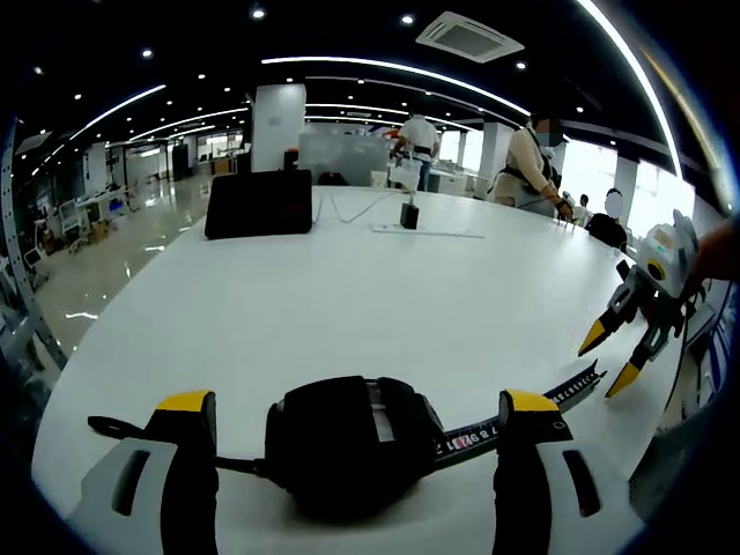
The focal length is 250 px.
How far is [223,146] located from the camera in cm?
453.4

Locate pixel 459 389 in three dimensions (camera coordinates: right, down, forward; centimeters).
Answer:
(8.7, 9.8, 19.5)

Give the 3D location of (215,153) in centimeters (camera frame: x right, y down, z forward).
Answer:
(-356.2, -307.1, 449.9)

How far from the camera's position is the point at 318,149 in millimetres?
1090

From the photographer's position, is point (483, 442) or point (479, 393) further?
point (479, 393)

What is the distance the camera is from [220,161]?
14.719 feet

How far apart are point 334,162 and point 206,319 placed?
3.557 feet

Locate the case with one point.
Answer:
[353, 444]

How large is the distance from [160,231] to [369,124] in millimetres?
5257

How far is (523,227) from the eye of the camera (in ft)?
2.68

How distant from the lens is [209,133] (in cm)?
435.1

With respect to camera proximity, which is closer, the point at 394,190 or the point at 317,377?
the point at 317,377

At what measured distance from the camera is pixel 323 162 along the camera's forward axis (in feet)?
3.64

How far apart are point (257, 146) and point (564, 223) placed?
5.24 metres

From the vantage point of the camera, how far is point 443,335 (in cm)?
25.8

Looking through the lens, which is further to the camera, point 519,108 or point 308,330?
point 519,108

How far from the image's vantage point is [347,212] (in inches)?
26.29

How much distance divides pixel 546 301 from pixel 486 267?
13.6cm
